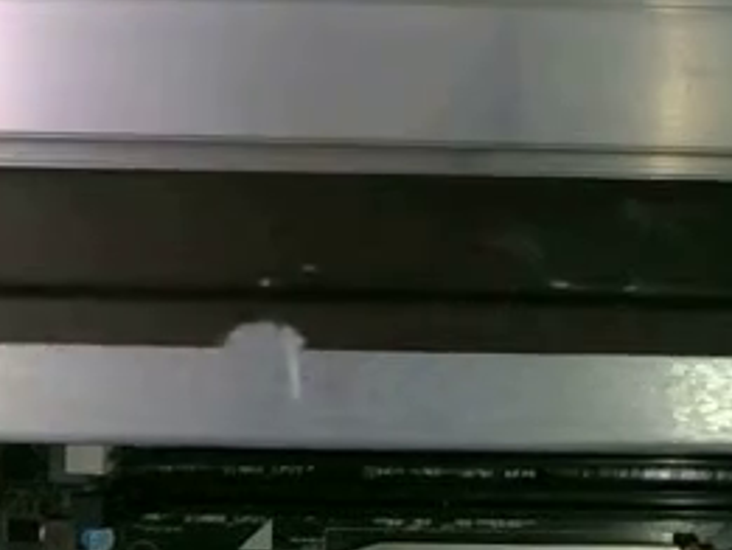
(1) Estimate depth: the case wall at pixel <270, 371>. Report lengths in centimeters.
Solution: Its depth is about 7.5 cm.
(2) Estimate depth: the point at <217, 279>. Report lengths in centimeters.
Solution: Its depth is about 7.3 cm.
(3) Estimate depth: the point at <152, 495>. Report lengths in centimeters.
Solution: Its depth is about 22.0 cm.
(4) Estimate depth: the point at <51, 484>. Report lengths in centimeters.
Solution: Its depth is about 21.9 cm.
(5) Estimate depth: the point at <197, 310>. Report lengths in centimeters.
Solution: Its depth is about 7.4 cm.
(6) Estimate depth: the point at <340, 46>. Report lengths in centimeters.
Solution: Its depth is about 25.4 cm.
